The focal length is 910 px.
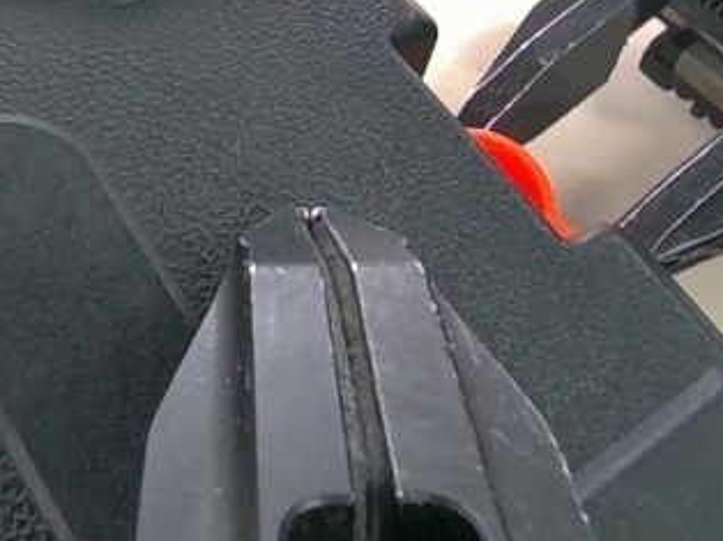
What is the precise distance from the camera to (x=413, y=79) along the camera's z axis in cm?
12.8

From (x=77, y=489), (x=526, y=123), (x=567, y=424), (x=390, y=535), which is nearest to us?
(x=390, y=535)

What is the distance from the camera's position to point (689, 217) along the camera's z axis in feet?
0.515

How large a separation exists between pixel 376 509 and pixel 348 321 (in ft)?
0.056

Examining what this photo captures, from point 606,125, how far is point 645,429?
0.111 meters

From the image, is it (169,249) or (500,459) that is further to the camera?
(169,249)

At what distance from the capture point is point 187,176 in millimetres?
110

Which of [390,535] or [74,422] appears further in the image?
[74,422]

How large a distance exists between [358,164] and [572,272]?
0.030 m

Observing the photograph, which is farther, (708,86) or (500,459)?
(708,86)

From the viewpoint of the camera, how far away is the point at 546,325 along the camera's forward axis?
0.380 feet

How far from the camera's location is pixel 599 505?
106 mm

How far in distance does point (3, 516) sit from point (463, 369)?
47 millimetres

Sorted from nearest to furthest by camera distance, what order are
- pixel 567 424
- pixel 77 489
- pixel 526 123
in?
pixel 77 489 < pixel 567 424 < pixel 526 123

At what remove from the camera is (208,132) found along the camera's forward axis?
0.114 m

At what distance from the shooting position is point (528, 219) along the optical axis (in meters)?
0.121

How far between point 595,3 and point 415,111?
0.064m

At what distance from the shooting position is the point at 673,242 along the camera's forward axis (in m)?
0.156

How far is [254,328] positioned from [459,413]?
0.054 feet

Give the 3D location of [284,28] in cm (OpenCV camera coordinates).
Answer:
(-1.1, -3.5, 12.9)

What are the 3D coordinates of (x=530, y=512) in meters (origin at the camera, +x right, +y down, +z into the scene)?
(0.011, 0.016, 0.064)

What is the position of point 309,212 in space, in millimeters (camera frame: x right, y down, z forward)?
(-6, -6, 101)

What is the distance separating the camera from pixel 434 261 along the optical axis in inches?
4.53
